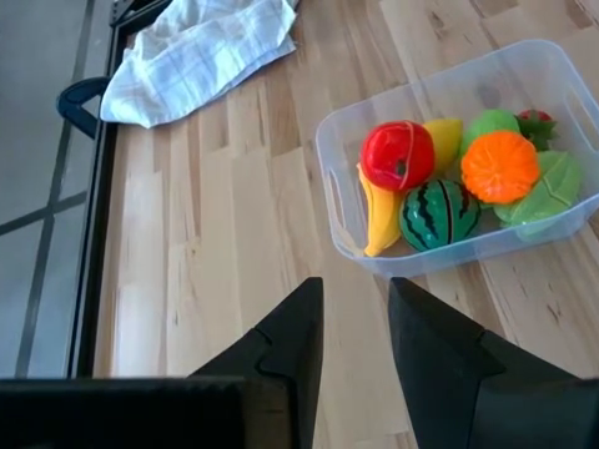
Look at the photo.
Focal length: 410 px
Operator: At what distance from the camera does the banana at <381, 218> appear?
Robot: 13.2 inches
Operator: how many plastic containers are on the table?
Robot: just one
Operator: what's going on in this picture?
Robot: a dark gripper is over a light wooden surface with a see-through container of colorful toy produce on it and a pale checkered cloth near the edge.
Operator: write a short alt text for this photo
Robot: a robot gripper points toward a clear plastic bin of toy fruits and vegetables on a wooden table.
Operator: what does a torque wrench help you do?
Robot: it lets you tighten a bolt to a specific tightness without overdoing it.
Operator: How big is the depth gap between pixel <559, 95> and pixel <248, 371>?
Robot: 11.5 inches
